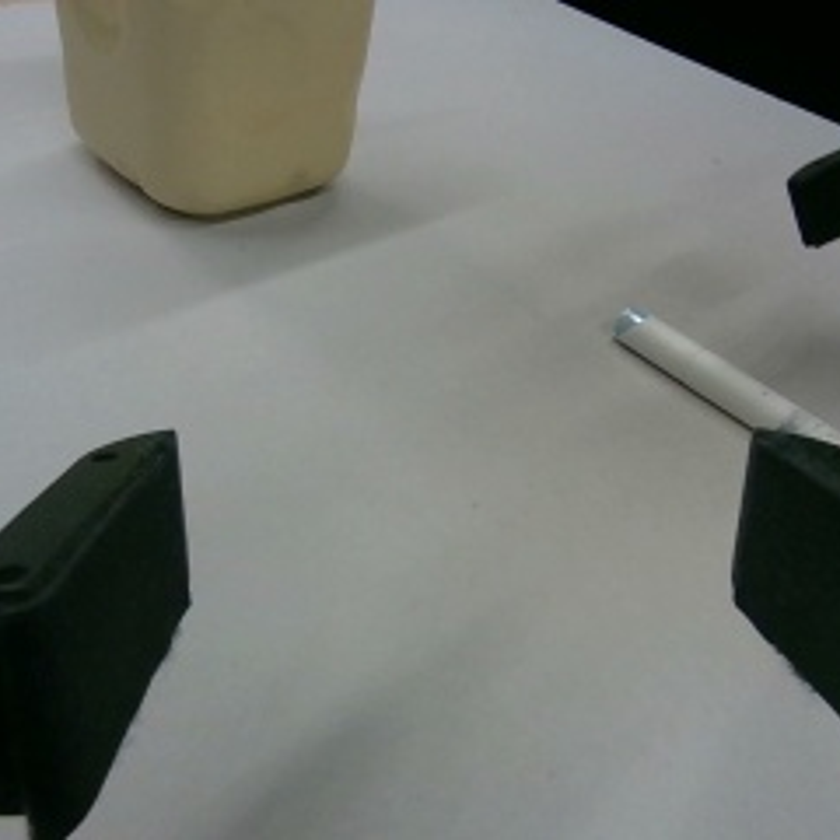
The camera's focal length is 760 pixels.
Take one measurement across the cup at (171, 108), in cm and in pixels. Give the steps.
Actual span ~ 9.7 cm
Edges: (71, 108), (355, 108)
Span in pixels = 355 - 71 = 284 px
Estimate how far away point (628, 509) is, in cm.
19.9
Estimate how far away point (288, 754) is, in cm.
13.6
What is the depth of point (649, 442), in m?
0.220
